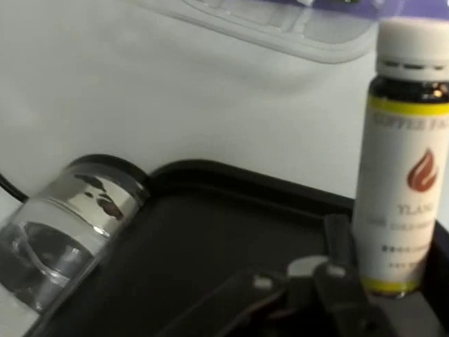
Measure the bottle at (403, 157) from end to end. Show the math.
True size ≈ 7.9 cm
Edge pixels: (383, 294), (424, 19)
Apparent size = sqrt((424 - 383)^2 + (294 - 19)^2) = 278 px
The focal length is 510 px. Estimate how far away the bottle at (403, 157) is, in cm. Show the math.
Depth = focal length * true size / apparent size = 510 * 7.9 / 278 = 14.5 cm
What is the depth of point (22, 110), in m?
0.403
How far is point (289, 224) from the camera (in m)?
0.378
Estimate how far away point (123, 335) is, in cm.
29.5
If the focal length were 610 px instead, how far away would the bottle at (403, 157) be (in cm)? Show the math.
Depth = focal length * true size / apparent size = 610 * 7.9 / 278 = 17.3 cm
